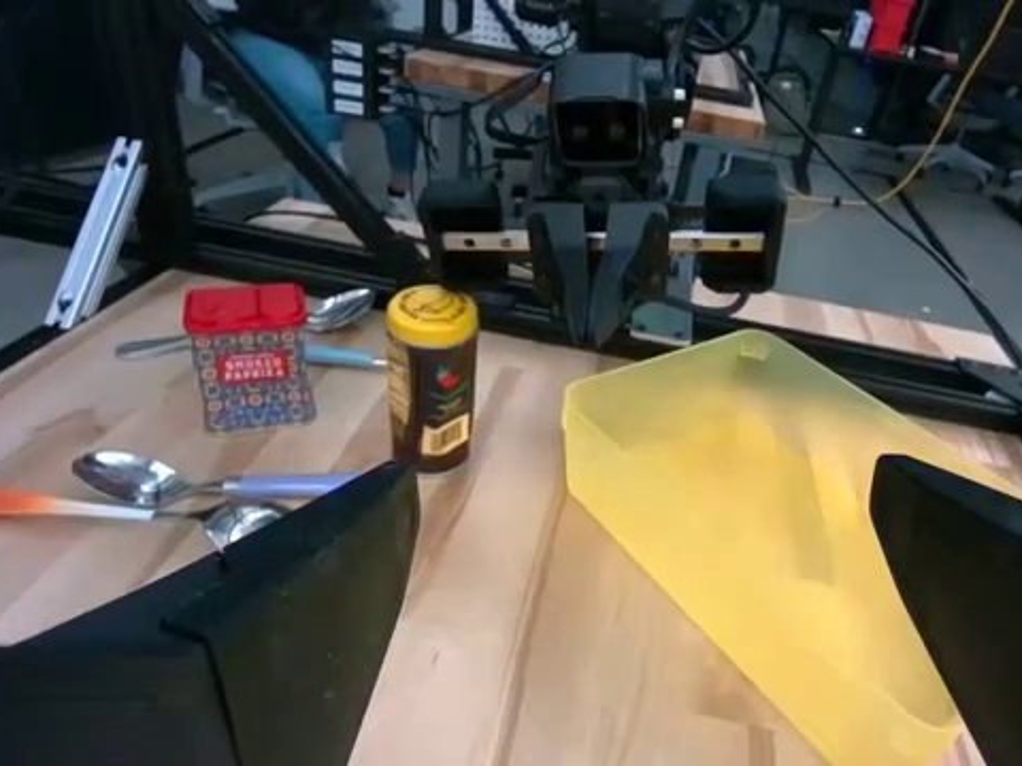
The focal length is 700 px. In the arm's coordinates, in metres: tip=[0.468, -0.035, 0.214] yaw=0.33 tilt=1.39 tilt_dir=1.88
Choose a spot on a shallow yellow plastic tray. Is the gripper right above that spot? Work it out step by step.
Shallow yellow plastic tray: pixel (724, 439)
Where the gripper would land: below the image
Error right in the image ≈ 0.105 m
Error up in the image ≈ 0.323 m
Image right, in the arm's axes = (cos(yaw), sin(yaw)) = (cos(0.33), sin(0.33)) = (0.946, 0.324)
Image up, in the arm's axes = (-sin(yaw), cos(yaw)) = (-0.324, 0.946)
Move = error right × image right + error up × image up = 0.105 × (0.946, 0.324) + 0.323 × (-0.324, 0.946) = (-0.005, 0.340) m
Goal = tip + move = (0.468, -0.035) + (-0.005, 0.340) = (0.463, 0.305) m
Length of the move = √((-0.005)² + 0.340²) = 0.340 m
Lined up (within 0.02 m)? 0.340 ≥ 0.02, so no
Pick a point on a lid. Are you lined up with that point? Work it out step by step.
Lid: pixel (256, 307)
Where the gripper would land: below the image
Error right in the image ≈ -0.197 m
Error up in the image ≈ 0.285 m
Image right, in the arm's axes = (cos(yaw), sin(yaw)) = (cos(0.33), sin(0.33)) = (0.946, 0.324)
Image up, in the arm's axes = (-sin(yaw), cos(yaw)) = (-0.324, 0.946)
Move = error right × image right + error up × image up = -0.197 × (0.946, 0.324) + 0.285 × (-0.324, 0.946) = (-0.279, 0.206) m
Goal = tip + move = (0.468, -0.035) + (-0.279, 0.206) = (0.189, 0.171) m
Length of the move = √((-0.279)² + 0.206²) = 0.347 m
Lined up (within 0.02 m)? 0.347 ≥ 0.02, so no
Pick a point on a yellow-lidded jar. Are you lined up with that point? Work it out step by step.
Yellow-lidded jar: pixel (433, 315)
Where the gripper would land: below the image
Error right in the image ≈ -0.087 m
Error up in the image ≈ 0.252 m
Image right, in the arm's axes = (cos(yaw), sin(yaw)) = (cos(0.33), sin(0.33)) = (0.946, 0.324)
Image up, in the arm's axes = (-sin(yaw), cos(yaw)) = (-0.324, 0.946)
Move = error right × image right + error up × image up = -0.087 × (0.946, 0.324) + 0.252 × (-0.324, 0.946) = (-0.164, 0.210) m
Goal = tip + move = (0.468, -0.035) + (-0.164, 0.210) = (0.304, 0.175) m
Length of the move = √((-0.164)² + 0.210²) = 0.266 m
Lined up (within 0.02 m)? 0.266 ≥ 0.02, so no
